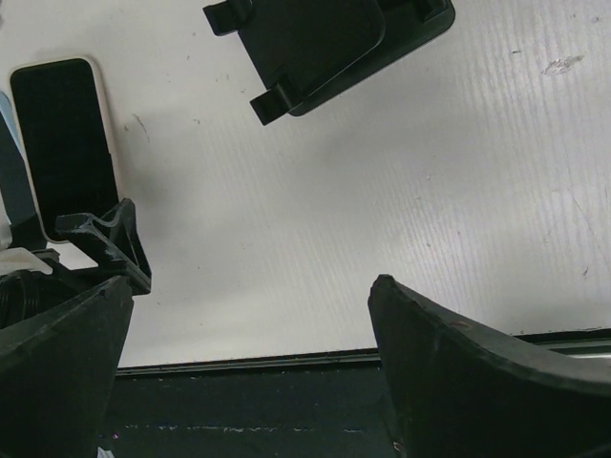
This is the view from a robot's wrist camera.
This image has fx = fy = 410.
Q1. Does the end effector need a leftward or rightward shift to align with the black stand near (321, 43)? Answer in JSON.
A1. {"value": "right"}

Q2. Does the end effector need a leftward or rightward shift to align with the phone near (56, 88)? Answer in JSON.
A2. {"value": "left"}

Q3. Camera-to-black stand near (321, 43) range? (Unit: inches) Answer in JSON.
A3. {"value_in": 7.1}

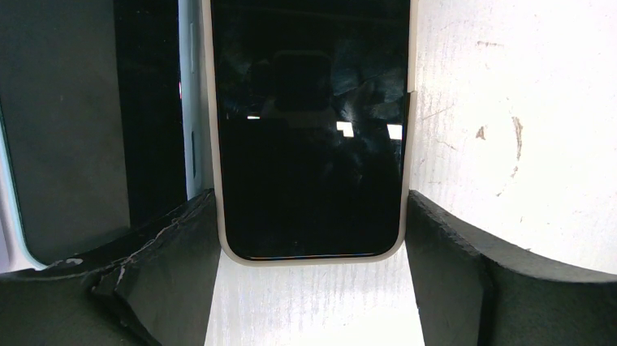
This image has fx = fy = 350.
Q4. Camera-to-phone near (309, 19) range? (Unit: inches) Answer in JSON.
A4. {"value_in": 4.7}

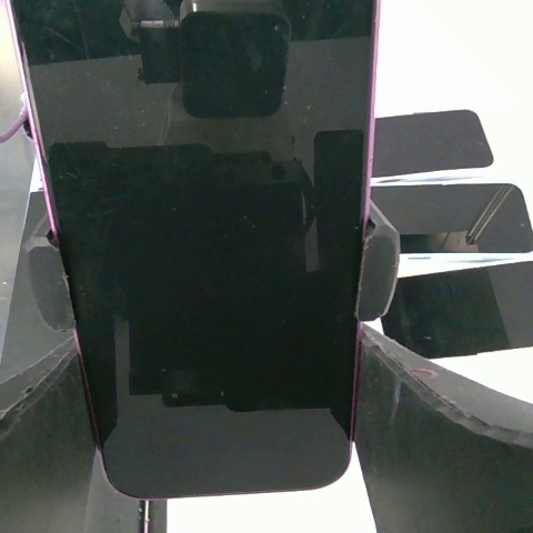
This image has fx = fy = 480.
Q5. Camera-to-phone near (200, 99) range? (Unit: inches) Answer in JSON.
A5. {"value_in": 4.1}

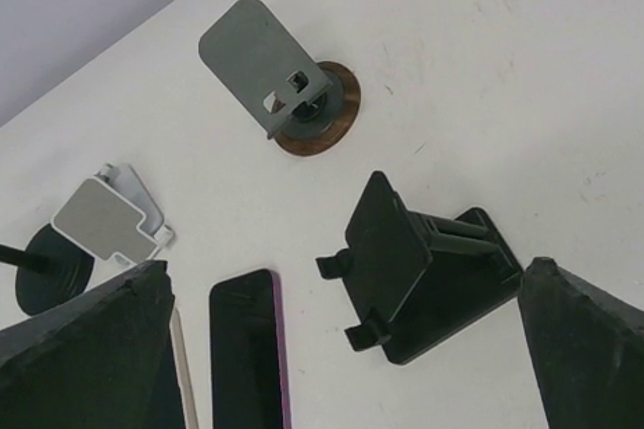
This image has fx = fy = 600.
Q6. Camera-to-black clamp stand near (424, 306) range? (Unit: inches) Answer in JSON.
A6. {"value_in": 16.7}

